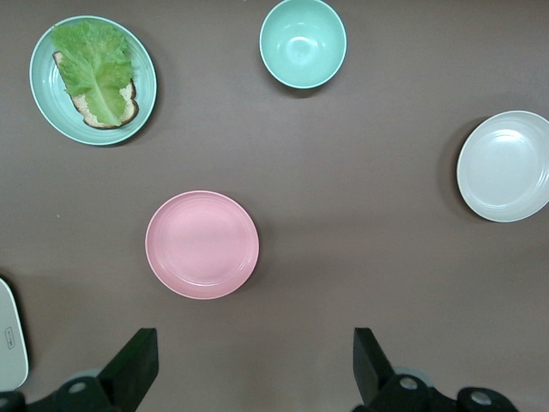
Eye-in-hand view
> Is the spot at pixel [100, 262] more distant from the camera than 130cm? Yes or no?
no
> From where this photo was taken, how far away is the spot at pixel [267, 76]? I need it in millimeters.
565mm
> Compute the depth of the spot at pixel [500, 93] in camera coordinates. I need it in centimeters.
58.5cm
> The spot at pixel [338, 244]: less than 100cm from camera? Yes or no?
yes
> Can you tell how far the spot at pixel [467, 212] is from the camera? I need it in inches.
24.3in
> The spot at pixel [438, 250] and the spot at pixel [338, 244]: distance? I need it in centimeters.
19.3cm
